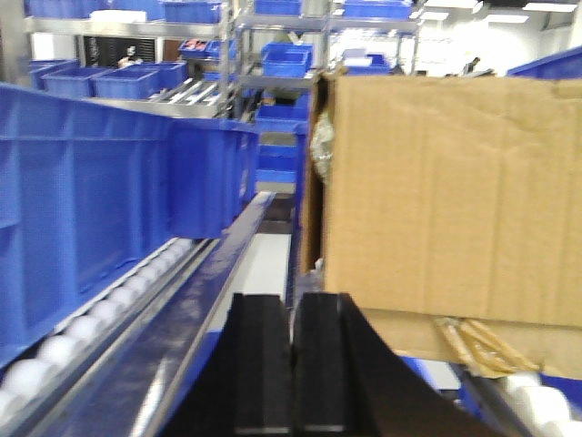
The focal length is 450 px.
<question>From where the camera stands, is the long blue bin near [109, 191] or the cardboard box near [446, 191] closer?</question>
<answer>the cardboard box</answer>
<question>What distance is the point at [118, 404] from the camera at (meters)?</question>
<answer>around 0.217 meters</answer>
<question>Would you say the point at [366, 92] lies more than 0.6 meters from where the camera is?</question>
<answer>no</answer>
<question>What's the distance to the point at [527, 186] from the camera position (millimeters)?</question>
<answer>around 297 millimeters</answer>
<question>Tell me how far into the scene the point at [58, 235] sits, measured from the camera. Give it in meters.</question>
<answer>around 0.337 meters</answer>
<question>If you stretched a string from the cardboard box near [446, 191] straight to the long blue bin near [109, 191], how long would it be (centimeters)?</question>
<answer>around 29.5 centimeters</answer>
